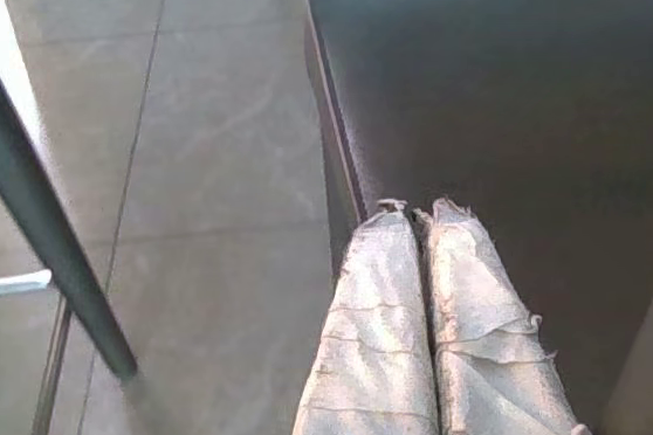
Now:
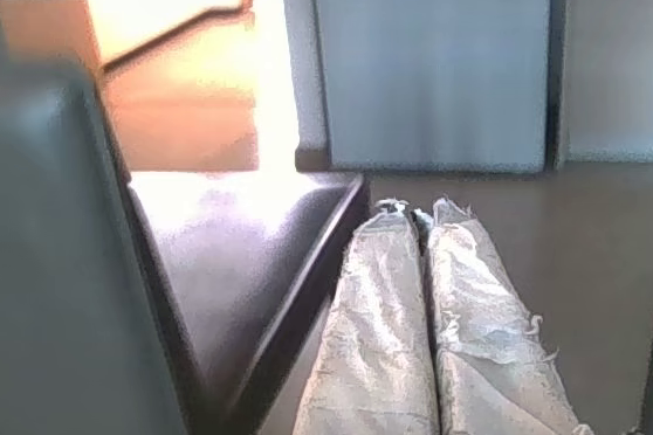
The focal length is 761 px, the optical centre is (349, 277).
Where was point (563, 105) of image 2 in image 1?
out of view
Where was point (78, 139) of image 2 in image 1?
out of view
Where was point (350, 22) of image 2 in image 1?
out of view
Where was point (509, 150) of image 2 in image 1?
out of view
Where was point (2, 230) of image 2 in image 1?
out of view
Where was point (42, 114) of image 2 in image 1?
out of view
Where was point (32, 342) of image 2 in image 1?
out of view
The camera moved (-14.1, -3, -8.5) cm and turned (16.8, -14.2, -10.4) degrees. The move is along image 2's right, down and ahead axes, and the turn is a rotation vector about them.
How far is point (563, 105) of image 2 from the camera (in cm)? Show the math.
Match in image 1: out of view, so can't triangulate
Estimated depth ≈ 208.6 cm
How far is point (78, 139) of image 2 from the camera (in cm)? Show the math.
Match in image 1: out of view, so can't triangulate
Estimated depth ≈ 28.7 cm
